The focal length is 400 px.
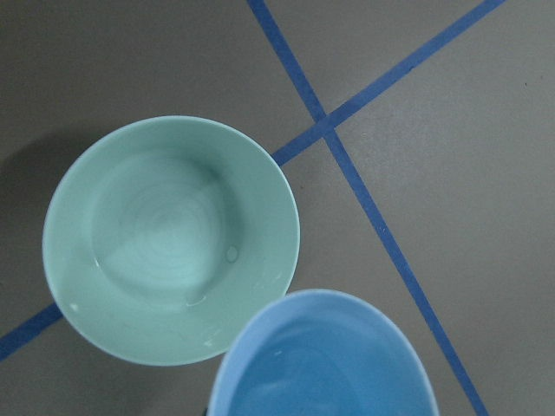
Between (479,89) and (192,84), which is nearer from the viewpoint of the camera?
(192,84)

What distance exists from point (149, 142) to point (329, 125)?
0.394ft

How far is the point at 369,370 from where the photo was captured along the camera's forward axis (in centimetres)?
15.0

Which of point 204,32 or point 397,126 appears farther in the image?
point 397,126

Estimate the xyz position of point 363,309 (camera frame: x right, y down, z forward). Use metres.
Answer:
(0.029, 0.035, 0.137)

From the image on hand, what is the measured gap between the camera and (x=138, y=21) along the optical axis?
0.22 m

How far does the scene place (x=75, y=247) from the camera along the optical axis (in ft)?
0.65

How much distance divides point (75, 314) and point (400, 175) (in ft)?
0.73

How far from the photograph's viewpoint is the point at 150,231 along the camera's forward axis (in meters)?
0.22

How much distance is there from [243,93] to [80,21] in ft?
0.31

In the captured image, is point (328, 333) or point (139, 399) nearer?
point (328, 333)

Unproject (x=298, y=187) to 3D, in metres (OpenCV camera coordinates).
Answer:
(0.014, -0.012, 0.261)

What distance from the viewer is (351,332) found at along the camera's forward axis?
14.5 cm

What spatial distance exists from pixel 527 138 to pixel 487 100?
5.6 centimetres

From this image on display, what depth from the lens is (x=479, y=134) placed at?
31.8 centimetres

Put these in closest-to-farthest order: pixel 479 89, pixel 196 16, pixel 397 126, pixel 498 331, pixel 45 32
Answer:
pixel 45 32 → pixel 196 16 → pixel 397 126 → pixel 479 89 → pixel 498 331

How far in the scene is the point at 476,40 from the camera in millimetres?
311

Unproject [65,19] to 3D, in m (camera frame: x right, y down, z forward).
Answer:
(-0.109, -0.096, 0.205)

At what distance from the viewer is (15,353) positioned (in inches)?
8.11

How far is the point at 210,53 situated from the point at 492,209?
0.25 metres

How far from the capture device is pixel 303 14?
10.00 inches

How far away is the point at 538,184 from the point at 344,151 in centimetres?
19.8

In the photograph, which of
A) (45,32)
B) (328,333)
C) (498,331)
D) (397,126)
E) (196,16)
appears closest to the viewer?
(328,333)
